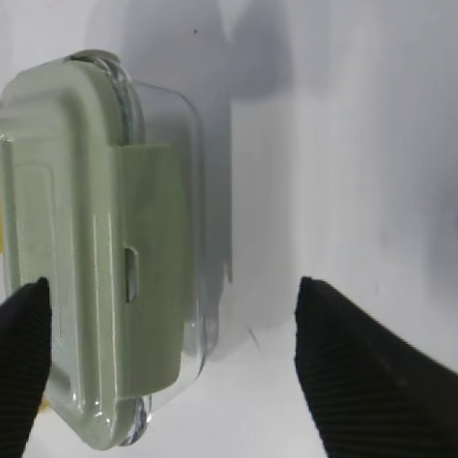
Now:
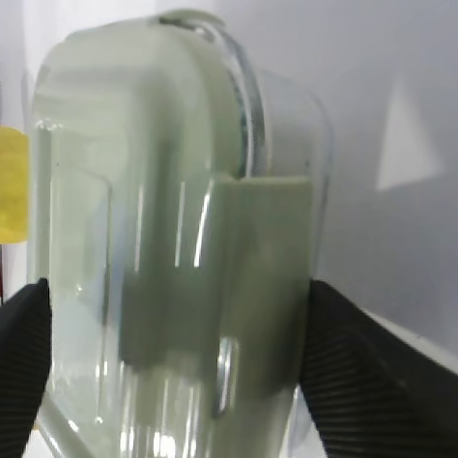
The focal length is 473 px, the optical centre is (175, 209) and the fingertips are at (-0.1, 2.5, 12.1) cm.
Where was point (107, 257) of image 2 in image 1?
[54, 217]
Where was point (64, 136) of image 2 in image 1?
[19, 143]
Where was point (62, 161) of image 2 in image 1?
[19, 162]
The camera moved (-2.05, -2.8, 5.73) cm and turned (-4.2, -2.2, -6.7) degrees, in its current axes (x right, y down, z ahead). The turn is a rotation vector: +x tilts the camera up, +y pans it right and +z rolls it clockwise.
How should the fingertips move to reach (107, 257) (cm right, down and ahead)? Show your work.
Match in image 1: (54, 217)
Lens distortion: small
Without the rotation = (54, 217) rotated by (4.2, 2.2, 6.7) degrees = (75, 169)
Parallax in y = 169 - 257 = -88 px
Pixels from centre = 169 - 209 = -40 px
Depth = (focal length * move down - pixels from centre * move ahead) / parallax = (473 * (-2.8) - (-40) * 5.73) / (-88) = (-1324.4 - (-229.2)) / (-88) = -1095.2 / (-88) = 12.4 cm
Right of the camera = (x - centre x) * depth / focal length = (107 - 175) * 12.4 / 473 = -1.8 cm
Down from the camera = (y - centre y) * depth / focal length = (257 - 209) * 12.4 / 473 = 1.3 cm
From the fingertips = (right, down, depth) - fingertips = (-1.8, 1.3, 12.4) - (-0.1, 2.5, 12.1) = (-1.7, -1.2, 0.3) cm
If I closed now, would that point be between the fingertips? maybe
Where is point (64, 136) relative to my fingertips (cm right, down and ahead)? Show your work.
Match in image 1: (19, 143)
Lens distortion: small
Without the rotation = (19, 143) rotated by (4.2, 2.2, 6.7) degrees = (48, 91)
Parallax in y = 91 - 136 = -45 px
Pixels from centre = 91 - 209 = -118 px
Depth = (focal length * move down - pixels from centre * move ahead) / parallax = (473 * (-2.8) - (-118) * 5.73) / (-45) = (-1324.4 - (-676.14)) / (-45) = -648.26 / (-45) = 14.4 cm
Right of the camera = (x - centre x) * depth / focal length = (64 - 175) * 14.4 / 473 = -3.4 cm
Down from the camera = (y - centre y) * depth / focal length = (136 - 209) * 14.4 / 473 = -2.2 cm
From the fingertips = (right, down, depth) - fingertips = (-3.4, -2.2, 14.4) - (-0.1, 2.5, 12.1) = (-3.3, -4.7, 2.3) cm
If I closed now, would that point be between the fingertips? no
